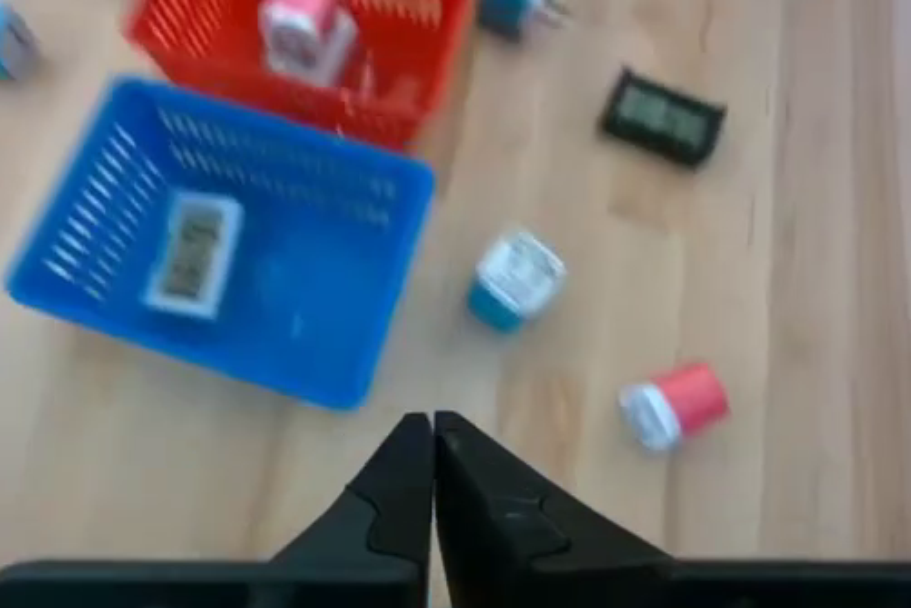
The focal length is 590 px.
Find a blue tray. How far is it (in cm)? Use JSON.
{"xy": [331, 193], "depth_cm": 29.0}
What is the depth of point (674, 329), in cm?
30.3
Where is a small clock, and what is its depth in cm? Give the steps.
Position in the image: (657, 118)
Edge pixels: (611, 100), (716, 141)
Size in pixels = √((716 - 611)² + (141 - 100)²) = 113 px
Actual size ≈ 6.1 cm
Depth = focal length × actual size / size in pixels = 590 × 6.1 / 113 = 31.8 cm
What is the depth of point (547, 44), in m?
0.347
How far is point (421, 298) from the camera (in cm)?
30.2
